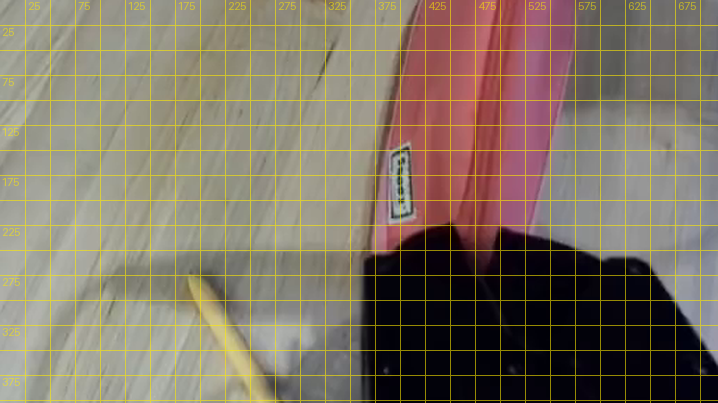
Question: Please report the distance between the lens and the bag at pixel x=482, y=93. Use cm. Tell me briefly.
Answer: The depth is 20.1cm.

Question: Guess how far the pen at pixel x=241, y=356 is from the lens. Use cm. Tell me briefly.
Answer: The depth is 24.7cm.

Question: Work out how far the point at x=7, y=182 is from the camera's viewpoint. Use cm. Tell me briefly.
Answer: It's about 26.0cm away.

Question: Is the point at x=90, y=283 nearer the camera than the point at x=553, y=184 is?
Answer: Yes.

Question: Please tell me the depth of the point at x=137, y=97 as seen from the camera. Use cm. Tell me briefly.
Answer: Somewhere near 27.8cm.

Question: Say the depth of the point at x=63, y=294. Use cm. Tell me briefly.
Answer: It's 25.1cm away.

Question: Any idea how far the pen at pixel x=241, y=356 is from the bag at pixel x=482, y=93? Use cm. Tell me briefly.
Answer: That's roughly 16.5cm.

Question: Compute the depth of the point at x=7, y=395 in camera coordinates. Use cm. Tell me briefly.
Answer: Roughly 23.8cm.

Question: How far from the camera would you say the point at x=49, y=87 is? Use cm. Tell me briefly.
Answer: 27.4cm, roughly.

